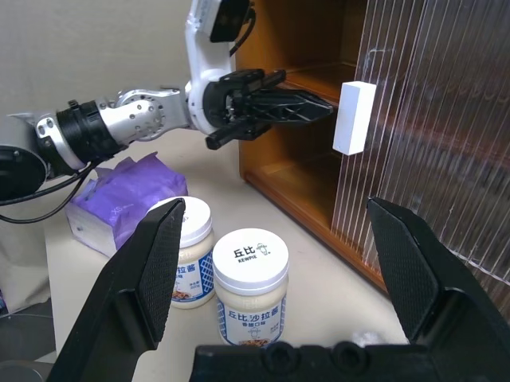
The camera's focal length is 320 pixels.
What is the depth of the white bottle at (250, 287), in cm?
22.7
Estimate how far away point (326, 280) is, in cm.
32.0
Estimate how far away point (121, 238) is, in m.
0.326
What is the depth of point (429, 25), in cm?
19.7
